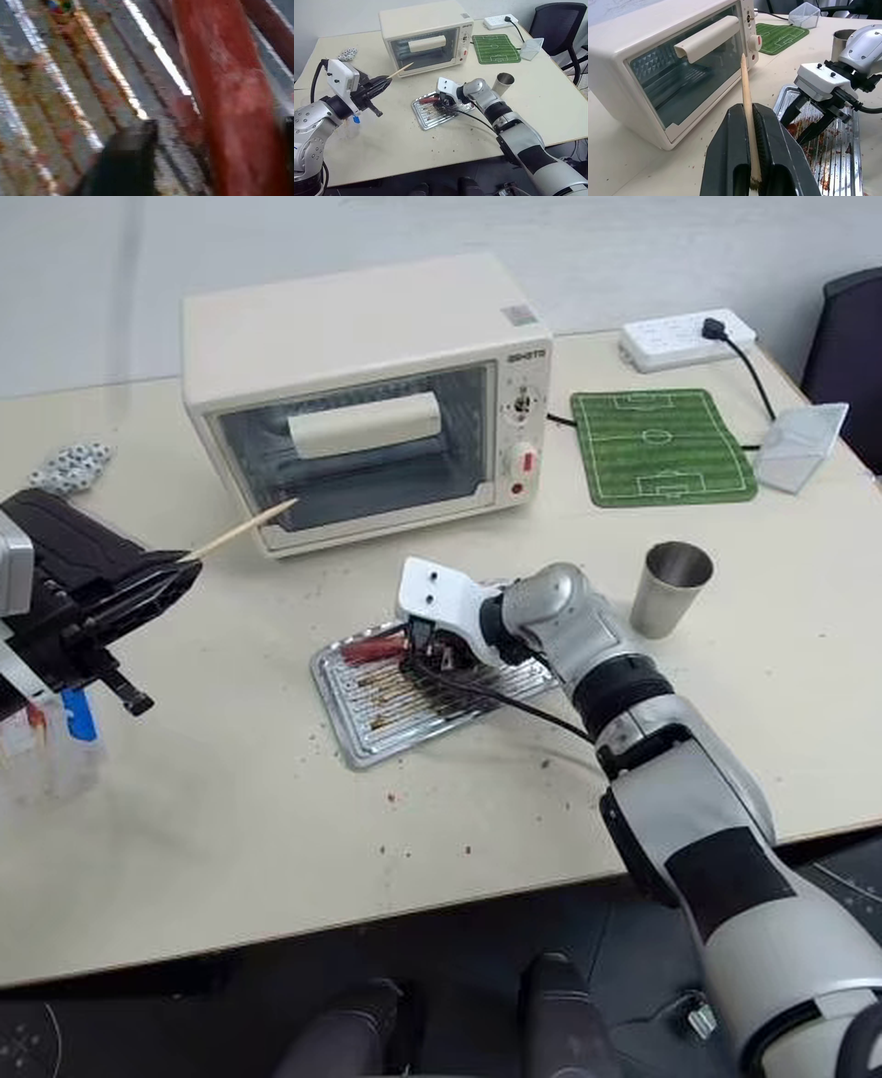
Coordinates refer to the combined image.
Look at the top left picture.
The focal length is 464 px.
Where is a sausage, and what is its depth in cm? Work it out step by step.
Location: (222, 98)
Edge pixels: (195, 94), (266, 77)
Apparent size = √((266 − 195)² + (94 − 77)²) = 73 px
True size ≈ 1.6 cm
Distance from the camera = focal length × true size / apparent size = 464 × 1.6 / 73 = 10.2 cm
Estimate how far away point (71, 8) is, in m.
0.116
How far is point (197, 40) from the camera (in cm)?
10.2
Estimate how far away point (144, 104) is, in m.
0.110
